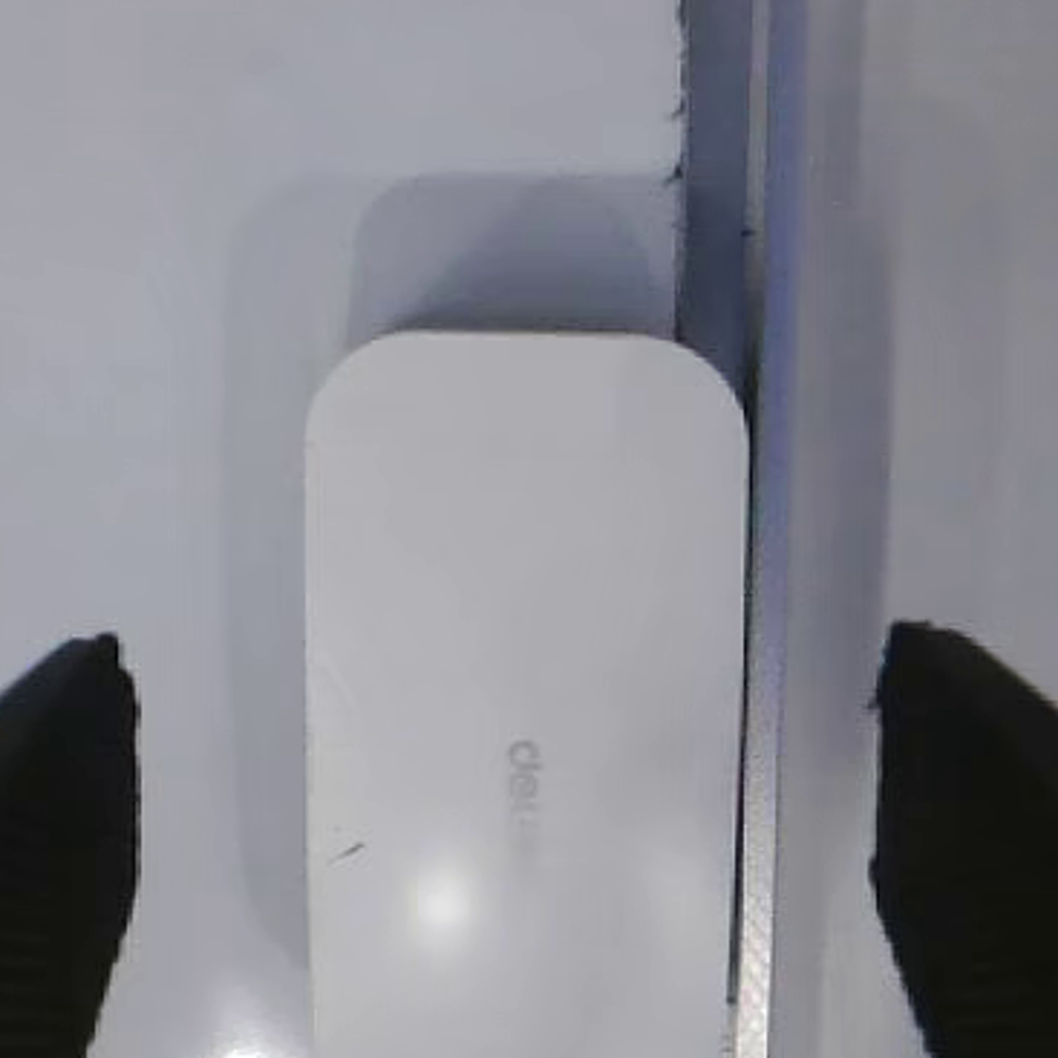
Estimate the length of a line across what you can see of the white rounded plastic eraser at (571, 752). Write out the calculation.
True span ~ 6.1 cm
Edge pixels: (309, 752), (736, 752)
Span in pixels = 736 - 309 = 427 px
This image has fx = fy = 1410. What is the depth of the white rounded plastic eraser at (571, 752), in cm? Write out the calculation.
Distance = focal length * true span / span in pixels = 1410 * 6.1 / 427 = 20.1 cm
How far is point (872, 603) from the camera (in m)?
0.236
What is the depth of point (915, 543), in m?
0.234
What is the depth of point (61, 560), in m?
0.228
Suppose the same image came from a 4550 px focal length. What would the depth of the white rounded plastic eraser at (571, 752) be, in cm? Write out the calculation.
Distance = focal length * true span / span in pixels = 4550 * 6.1 / 427 = 65.0 cm
